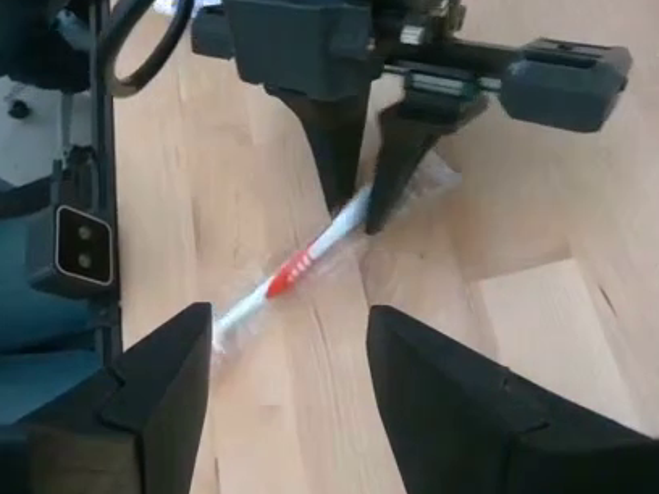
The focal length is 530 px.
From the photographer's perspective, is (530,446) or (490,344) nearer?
(530,446)

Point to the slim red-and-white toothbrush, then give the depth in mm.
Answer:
(302, 265), 280 mm

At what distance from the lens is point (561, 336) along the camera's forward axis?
0.236 m

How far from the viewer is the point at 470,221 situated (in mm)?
261

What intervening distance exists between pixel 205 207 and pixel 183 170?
34 millimetres

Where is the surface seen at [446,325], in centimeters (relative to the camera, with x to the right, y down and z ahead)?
(5.2, 3.6, 25.1)

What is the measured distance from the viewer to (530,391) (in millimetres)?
73

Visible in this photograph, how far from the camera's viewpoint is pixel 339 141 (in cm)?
25.5

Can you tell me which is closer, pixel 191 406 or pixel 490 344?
pixel 191 406

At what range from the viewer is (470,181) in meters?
0.267

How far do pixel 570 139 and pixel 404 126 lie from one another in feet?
0.276

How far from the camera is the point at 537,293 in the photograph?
0.244 meters

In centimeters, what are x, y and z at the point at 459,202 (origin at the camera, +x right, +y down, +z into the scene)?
(6.2, -2.2, 26.5)

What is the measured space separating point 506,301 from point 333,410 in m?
0.094

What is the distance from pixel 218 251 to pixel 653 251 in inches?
8.13

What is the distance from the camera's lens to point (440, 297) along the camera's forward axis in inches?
10.07

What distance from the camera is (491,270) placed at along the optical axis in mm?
252

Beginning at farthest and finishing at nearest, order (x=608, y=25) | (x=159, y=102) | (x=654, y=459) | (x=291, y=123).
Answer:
(x=159, y=102)
(x=291, y=123)
(x=608, y=25)
(x=654, y=459)
